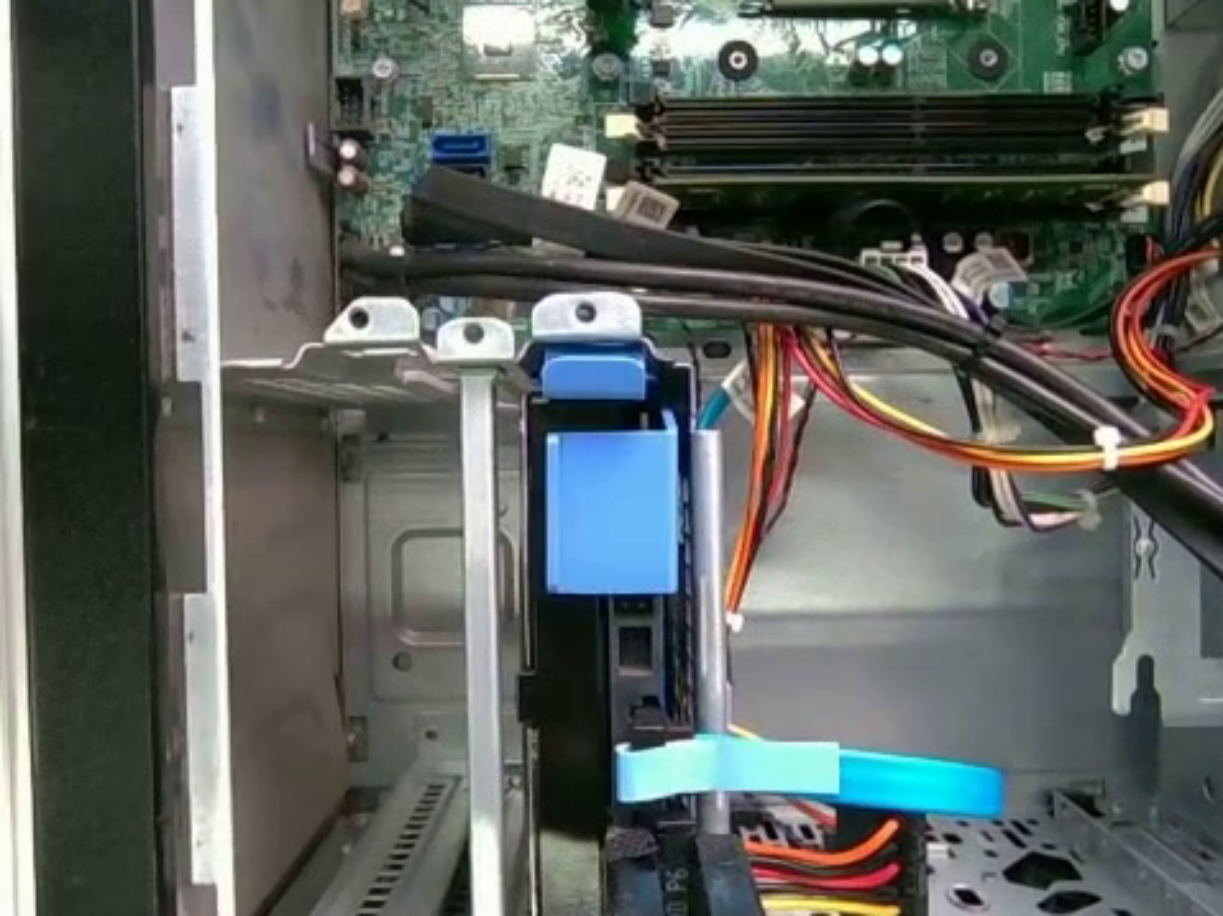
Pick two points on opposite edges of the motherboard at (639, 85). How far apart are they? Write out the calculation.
True span ≈ 24.4 cm
Edges: (336, 85), (1152, 85)
Span in pixels = 1152 - 336 = 816 px
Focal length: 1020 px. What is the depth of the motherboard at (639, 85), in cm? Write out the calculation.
Distance from the camera = focal length × true span / span in pixels = 1020 × 24.4 / 816 = 30.5 cm
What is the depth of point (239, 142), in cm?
23.3
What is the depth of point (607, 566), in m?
0.163
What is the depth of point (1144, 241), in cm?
30.0
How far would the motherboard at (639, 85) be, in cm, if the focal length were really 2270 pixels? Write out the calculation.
Distance from the camera = focal length × true span / span in pixels = 2270 × 24.4 / 816 = 67.9 cm
